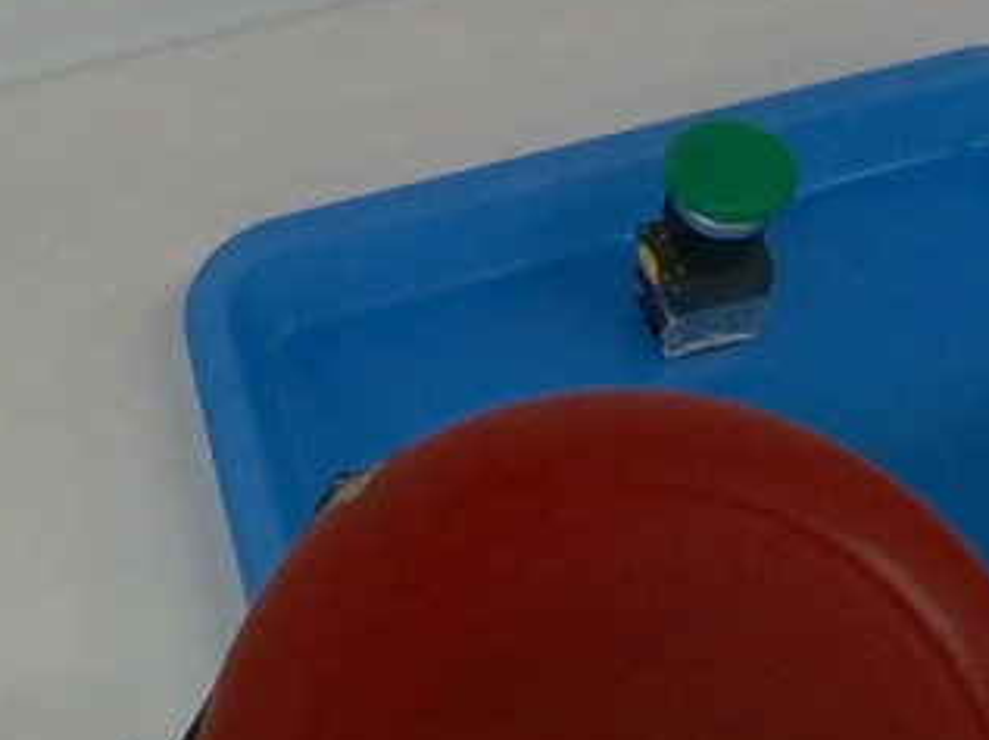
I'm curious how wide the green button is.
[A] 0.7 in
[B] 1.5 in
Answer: [B]
